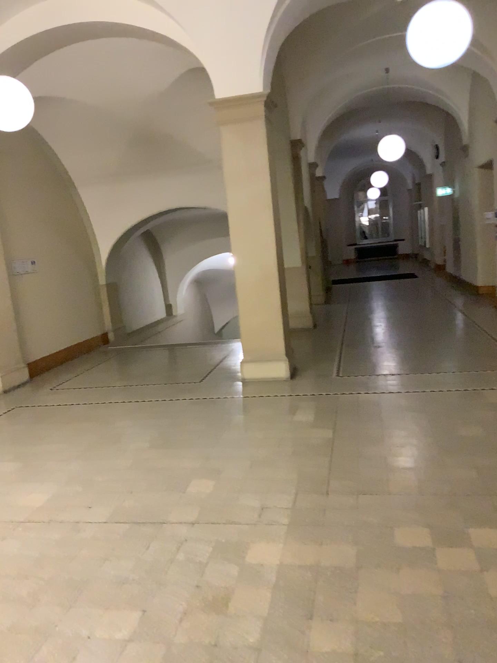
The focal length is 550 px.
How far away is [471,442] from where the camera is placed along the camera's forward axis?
4.18 m

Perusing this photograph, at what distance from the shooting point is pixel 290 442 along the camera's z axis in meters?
4.53

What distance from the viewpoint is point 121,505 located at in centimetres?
370

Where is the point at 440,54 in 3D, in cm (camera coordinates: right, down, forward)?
(152, -213, 432)

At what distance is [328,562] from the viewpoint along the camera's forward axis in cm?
285

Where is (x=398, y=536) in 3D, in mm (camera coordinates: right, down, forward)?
(835, 1169, 3029)

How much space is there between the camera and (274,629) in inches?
94.8

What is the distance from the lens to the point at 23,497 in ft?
13.1

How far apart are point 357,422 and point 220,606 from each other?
2503mm

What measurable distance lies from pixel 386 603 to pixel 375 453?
1.70 metres

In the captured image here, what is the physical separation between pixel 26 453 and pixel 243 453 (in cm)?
198

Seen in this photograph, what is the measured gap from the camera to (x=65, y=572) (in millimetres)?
2992

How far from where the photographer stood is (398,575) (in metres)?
2.69

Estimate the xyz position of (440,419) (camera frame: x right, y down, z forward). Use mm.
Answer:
(1644, 813, 4680)

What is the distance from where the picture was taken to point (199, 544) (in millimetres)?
3139

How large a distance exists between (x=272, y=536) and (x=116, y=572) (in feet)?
2.87
